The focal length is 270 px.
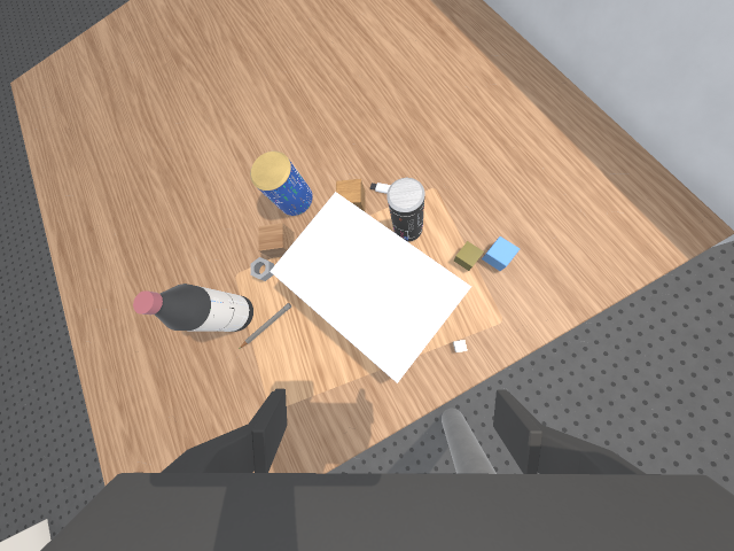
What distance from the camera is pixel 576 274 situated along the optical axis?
1.464ft

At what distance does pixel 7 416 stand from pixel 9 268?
0.880 meters

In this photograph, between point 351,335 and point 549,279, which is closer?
point 351,335

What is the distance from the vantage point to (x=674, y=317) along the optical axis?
104.9cm

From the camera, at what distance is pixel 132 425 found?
0.526 m

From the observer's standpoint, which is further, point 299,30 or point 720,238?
point 299,30

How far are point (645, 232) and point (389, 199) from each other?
1.385 ft

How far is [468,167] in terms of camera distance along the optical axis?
20.34 inches

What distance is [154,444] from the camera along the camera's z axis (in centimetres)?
51.1

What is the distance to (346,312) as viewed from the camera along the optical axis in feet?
1.319

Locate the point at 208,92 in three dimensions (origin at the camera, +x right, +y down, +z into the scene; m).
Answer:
(-0.390, -0.449, 0.673)

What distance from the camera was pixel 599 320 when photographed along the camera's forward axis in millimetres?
1090

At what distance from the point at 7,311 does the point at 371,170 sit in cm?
244.4

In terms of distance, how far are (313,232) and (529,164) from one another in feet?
1.333

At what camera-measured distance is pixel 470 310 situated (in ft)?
1.514

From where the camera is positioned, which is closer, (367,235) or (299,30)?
(367,235)

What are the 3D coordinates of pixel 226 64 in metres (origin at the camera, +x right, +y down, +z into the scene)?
(-0.350, -0.524, 0.682)

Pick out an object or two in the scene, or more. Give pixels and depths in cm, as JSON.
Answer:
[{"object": "pencil", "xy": [266, 324], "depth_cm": 51.0}, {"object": "can", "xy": [406, 208], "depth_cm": 37.6}, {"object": "box", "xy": [369, 285], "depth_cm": 40.5}, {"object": "block", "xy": [460, 346], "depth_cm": 43.7}, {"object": "bottle", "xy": [196, 309], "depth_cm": 39.6}, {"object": "cube", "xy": [468, 255], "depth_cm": 45.0}]
